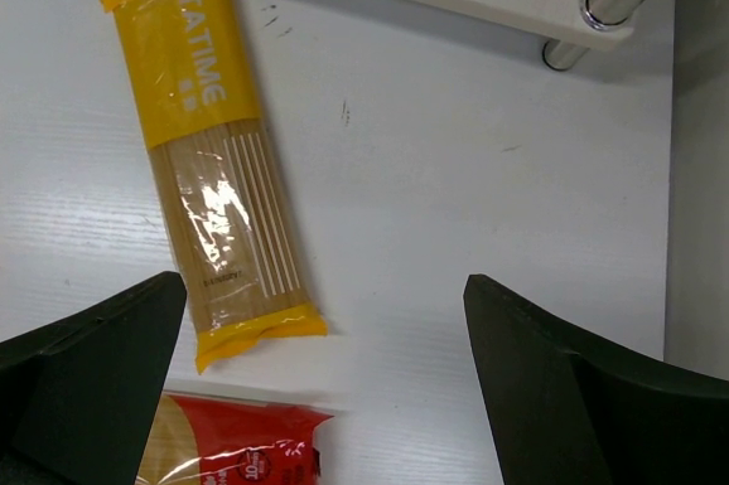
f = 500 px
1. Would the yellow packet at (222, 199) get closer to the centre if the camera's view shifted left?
Yes
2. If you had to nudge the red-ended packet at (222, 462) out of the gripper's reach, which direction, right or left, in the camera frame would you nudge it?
Left
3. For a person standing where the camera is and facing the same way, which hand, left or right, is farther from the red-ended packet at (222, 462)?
Right
